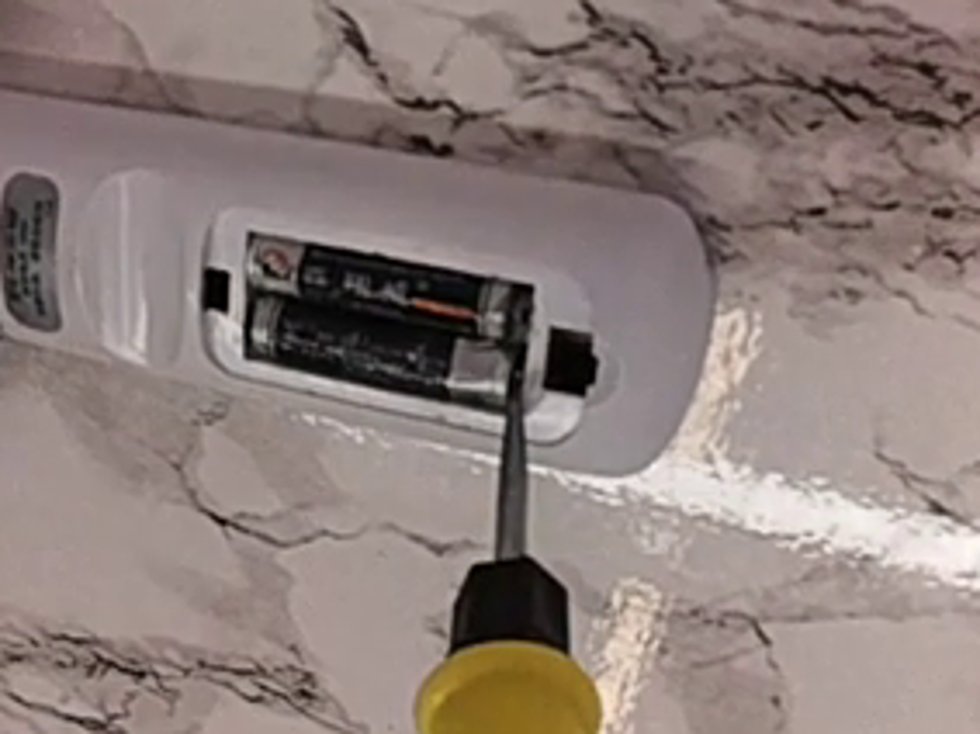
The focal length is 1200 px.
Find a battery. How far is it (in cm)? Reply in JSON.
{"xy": [341, 344], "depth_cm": 18.0}
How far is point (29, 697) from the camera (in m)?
0.254
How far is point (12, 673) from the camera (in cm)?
25.3
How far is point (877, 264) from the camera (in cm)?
17.4
